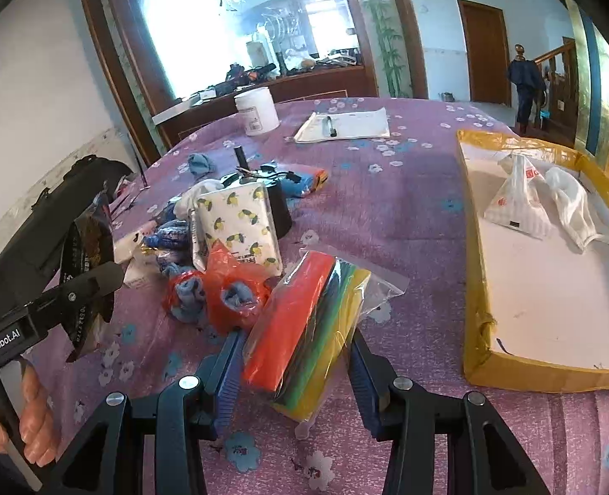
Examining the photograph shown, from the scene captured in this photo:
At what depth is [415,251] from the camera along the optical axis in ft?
0.636

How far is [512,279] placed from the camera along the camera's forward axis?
0.482ft

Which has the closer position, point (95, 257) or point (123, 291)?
point (95, 257)

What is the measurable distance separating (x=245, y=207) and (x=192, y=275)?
6.3 cm

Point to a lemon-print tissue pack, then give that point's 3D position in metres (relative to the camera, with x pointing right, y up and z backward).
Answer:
[238,223], at (-0.049, 0.018, -0.186)

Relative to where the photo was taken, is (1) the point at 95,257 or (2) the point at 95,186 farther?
(2) the point at 95,186

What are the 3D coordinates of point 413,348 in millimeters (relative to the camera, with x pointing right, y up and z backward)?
(66, -59, -136)

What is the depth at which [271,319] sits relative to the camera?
11.4 centimetres

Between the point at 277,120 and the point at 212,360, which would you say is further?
the point at 277,120

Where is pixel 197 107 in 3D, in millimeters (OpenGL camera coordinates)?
(-572, 781, -1175)

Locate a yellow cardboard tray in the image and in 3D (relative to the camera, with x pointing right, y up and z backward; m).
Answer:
(472, 311), at (0.096, -0.034, -0.120)

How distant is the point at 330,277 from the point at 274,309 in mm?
32

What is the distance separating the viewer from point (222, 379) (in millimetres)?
77

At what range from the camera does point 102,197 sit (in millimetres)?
132

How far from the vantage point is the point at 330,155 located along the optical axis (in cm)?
37.1

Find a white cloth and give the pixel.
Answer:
(569, 202)

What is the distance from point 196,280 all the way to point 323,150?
1.000 feet

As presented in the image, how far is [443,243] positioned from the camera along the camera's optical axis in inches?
7.61

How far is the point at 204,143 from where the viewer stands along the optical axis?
0.627 metres

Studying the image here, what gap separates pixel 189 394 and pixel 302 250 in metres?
0.167

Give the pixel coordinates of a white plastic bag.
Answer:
(515, 202)
